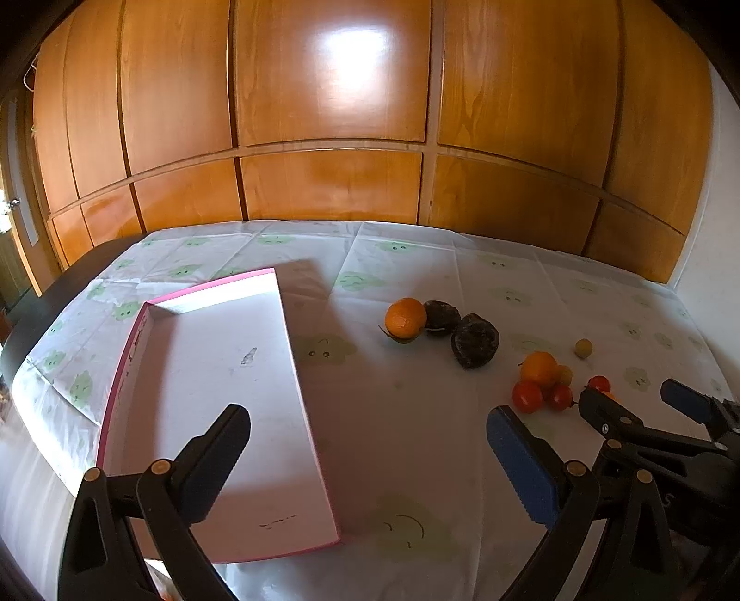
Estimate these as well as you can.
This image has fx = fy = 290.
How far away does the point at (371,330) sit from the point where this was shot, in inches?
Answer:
Roughly 11.6 in
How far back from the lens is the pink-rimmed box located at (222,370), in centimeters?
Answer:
Roughly 24.2 cm
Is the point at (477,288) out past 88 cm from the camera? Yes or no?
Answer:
No
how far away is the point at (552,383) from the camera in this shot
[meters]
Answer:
Roughly 0.220 m
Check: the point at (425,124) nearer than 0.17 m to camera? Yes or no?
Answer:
No
